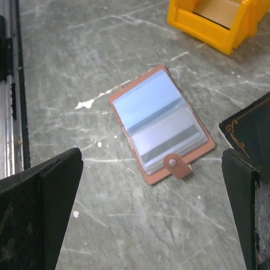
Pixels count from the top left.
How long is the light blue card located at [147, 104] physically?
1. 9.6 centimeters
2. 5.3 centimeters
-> 1
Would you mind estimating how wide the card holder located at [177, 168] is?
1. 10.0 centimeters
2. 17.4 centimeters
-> 1
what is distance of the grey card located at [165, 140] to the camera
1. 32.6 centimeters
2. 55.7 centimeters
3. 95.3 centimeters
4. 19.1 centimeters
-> 1
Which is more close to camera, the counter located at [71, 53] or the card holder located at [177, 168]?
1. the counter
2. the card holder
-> 2
